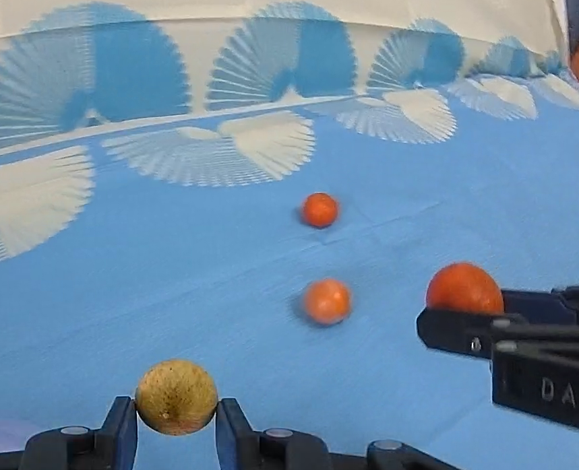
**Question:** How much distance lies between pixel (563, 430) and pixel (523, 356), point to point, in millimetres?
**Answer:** That's roughly 303 millimetres.

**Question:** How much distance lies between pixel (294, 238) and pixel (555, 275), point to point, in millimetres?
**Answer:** That's roughly 313 millimetres.

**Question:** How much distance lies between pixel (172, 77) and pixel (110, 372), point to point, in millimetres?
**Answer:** That's roughly 399 millimetres.

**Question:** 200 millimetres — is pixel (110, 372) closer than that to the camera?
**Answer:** No.

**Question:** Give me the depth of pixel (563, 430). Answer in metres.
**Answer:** 0.362 metres from the camera.

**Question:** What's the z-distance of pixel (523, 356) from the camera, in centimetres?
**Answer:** 14.2 centimetres.

